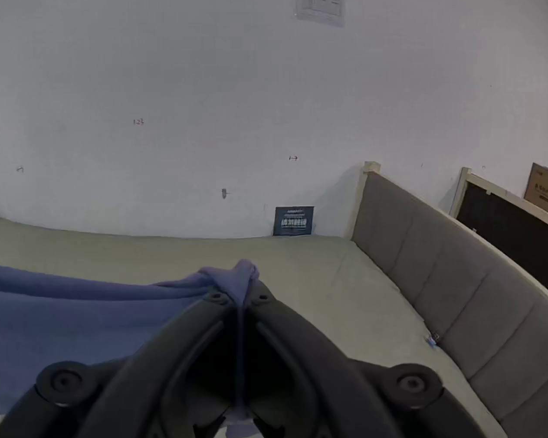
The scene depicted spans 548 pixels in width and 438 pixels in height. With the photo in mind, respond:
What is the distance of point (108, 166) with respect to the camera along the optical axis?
0.809m

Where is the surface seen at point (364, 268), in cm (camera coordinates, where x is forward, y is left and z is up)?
(88.9, -33.9, -19.1)

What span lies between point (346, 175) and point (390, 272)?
18.24 inches

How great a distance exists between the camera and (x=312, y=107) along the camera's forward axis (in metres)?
0.889

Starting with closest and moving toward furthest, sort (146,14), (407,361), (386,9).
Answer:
(407,361)
(146,14)
(386,9)

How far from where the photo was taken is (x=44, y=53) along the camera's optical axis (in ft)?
1.699

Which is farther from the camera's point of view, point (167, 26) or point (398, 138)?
point (398, 138)

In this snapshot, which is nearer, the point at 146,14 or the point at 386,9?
the point at 146,14

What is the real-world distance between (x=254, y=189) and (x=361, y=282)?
0.544 meters

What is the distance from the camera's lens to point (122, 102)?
2.342ft

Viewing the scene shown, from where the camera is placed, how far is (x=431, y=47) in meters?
0.854

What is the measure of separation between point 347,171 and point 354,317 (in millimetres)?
626

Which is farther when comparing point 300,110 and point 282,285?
point 300,110

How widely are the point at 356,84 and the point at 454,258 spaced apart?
745mm

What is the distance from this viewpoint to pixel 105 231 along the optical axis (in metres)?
0.925

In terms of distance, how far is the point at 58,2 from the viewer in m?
0.428

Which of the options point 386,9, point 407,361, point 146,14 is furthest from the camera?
point 386,9

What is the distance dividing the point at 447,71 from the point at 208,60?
1.191 meters

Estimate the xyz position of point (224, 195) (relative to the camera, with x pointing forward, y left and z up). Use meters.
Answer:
(0.978, 0.197, 0.093)

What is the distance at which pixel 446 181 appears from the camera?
1.253m

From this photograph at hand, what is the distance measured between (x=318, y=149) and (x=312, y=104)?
7.27 inches

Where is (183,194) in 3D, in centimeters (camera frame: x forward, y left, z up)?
(93.7, 35.9, 9.2)

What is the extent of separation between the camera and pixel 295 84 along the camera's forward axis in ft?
2.735
